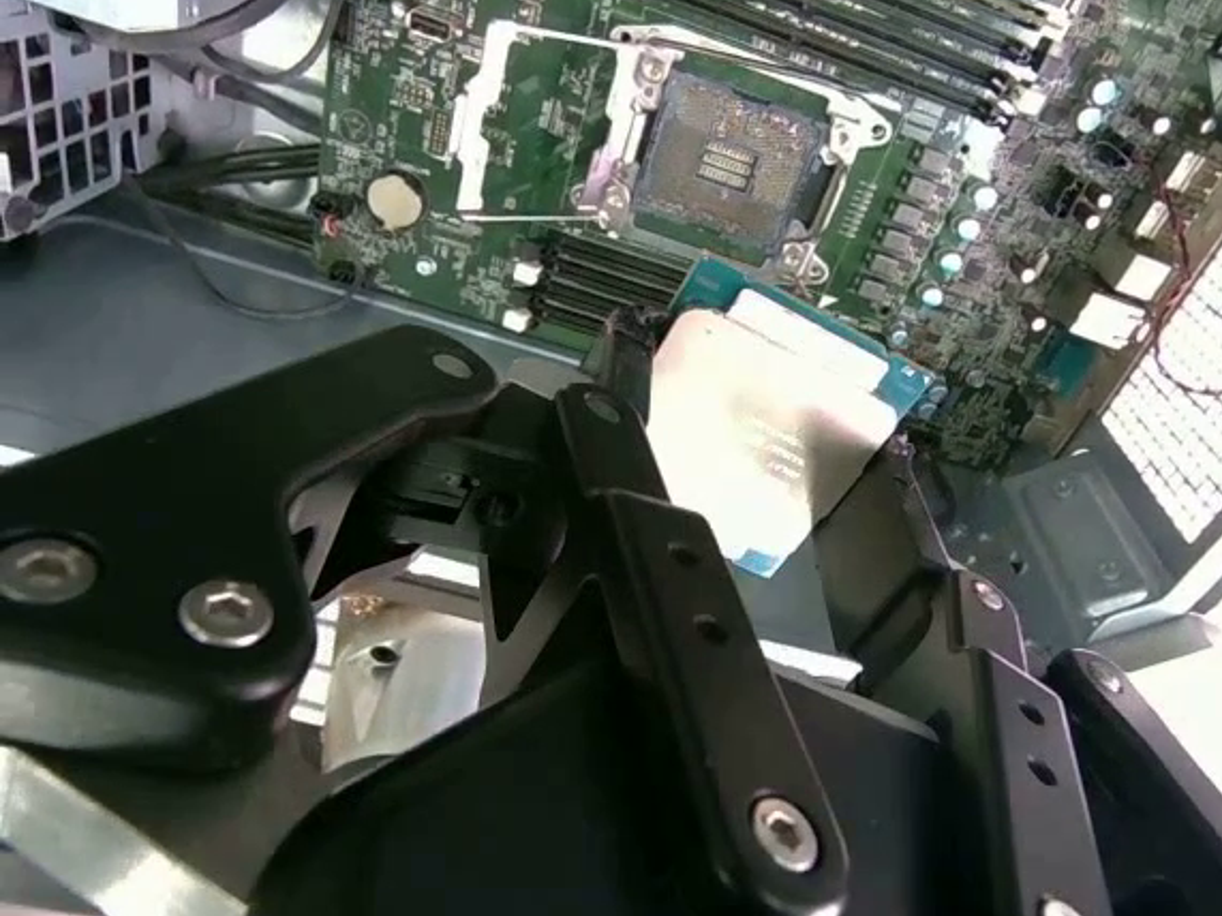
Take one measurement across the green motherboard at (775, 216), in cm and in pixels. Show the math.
Actual span ≈ 29.7 cm
Edges: (324, 216), (1122, 216)
Span in the image = 1122 - 324 = 798 px
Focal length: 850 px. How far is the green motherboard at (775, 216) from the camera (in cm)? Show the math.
Depth = focal length · actual span / span in the image = 850 · 29.7 / 798 = 31.6 cm
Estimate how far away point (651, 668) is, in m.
0.074
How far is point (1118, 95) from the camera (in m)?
0.288
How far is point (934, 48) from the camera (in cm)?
28.2
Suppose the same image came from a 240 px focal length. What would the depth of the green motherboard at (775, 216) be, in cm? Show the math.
Depth = focal length · actual span / span in the image = 240 · 29.7 / 798 = 8.9 cm
